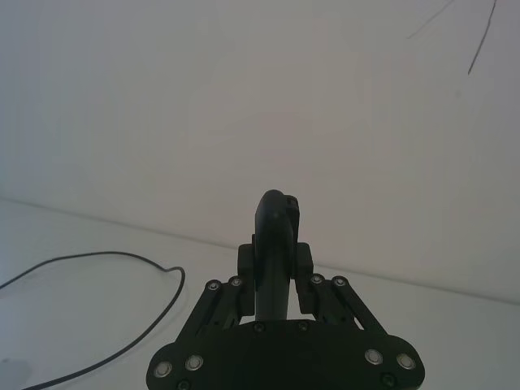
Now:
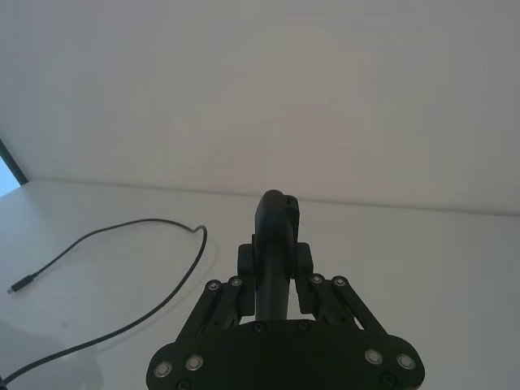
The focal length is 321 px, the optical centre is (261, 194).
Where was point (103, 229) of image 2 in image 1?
[68, 257]
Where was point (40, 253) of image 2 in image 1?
out of view
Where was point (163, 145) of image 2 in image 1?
[148, 182]
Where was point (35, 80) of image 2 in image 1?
[30, 100]
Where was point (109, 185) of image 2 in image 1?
[80, 214]
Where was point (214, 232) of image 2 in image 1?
[188, 275]
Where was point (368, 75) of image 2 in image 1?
[355, 145]
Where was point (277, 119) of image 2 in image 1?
[266, 172]
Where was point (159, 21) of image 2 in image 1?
[171, 68]
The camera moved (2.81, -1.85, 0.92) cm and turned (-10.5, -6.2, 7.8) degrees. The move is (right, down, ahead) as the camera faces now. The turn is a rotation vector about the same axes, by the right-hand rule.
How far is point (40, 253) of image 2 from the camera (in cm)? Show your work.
Same point in image 1: out of view, so can't triangulate
Estimated depth ~ 52.4 cm
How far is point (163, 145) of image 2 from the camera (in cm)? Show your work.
Same point in image 1: (148, 182)
Lens distortion: small
With the camera's turn undone = (148, 182) rotated by (10.5, 6.2, -7.8) degrees = (179, 137)
Disparity in x = 179 - 163 = 16 px
Pixels from centre = 179 - 261 = -82 px
Depth = (focal length * move right - pixels from centre * move ahead) / disparity = (321 * 2.81 - (-82) * 0.92) / 16 = (902.01 - (-75.44)) / 16 = 977.45 / 16 = 61.1 cm
